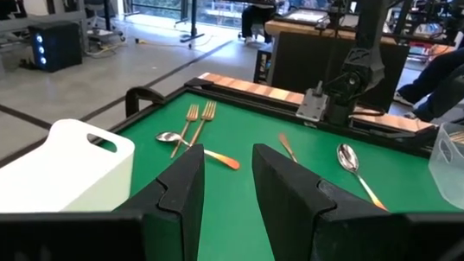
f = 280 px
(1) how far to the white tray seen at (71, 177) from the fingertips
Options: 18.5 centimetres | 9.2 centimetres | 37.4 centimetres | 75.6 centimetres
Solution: 37.4 centimetres
